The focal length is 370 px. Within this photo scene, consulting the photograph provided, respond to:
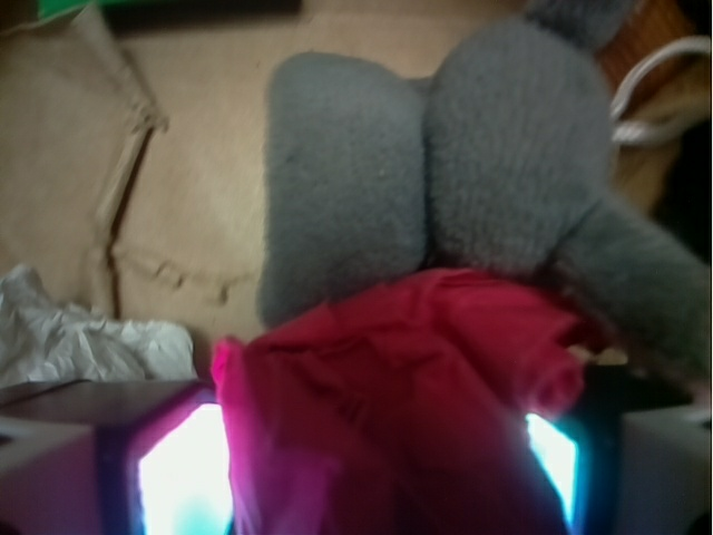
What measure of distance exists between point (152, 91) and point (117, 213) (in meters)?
0.03

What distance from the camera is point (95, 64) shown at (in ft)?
0.28

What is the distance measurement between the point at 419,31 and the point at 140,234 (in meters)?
0.08

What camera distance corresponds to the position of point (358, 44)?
87 mm

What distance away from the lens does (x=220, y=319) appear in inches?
3.43

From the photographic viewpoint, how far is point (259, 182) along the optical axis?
0.09 meters

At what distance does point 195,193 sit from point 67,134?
0.04m

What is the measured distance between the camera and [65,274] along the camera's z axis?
8.8 centimetres

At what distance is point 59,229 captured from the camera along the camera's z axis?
88 mm

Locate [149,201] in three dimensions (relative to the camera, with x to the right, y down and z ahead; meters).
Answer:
(-0.046, -0.017, 0.088)

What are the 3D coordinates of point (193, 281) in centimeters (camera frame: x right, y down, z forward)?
(-3.5, 0.2, 8.7)

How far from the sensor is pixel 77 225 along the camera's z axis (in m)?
0.09

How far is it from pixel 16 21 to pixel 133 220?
0.07m

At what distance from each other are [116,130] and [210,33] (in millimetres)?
33

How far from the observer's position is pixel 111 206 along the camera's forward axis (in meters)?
0.09

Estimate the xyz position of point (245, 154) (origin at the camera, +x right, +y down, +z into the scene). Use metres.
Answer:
(-0.022, -0.028, 0.087)

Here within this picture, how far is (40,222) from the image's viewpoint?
0.09 m

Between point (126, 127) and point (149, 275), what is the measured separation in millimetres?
37
